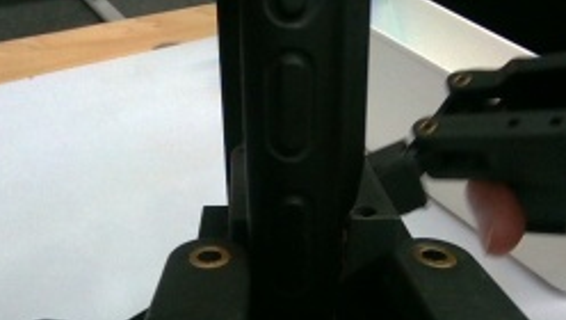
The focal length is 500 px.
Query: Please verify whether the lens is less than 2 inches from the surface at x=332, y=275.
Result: no
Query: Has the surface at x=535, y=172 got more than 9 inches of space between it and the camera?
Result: no
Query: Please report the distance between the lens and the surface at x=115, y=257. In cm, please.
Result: approx. 27.2 centimeters
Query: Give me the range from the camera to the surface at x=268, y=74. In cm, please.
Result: approx. 6.4 centimeters
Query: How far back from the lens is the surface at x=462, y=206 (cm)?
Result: approx. 35.6 centimeters
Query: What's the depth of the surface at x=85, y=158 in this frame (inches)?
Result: approx. 12.8 inches
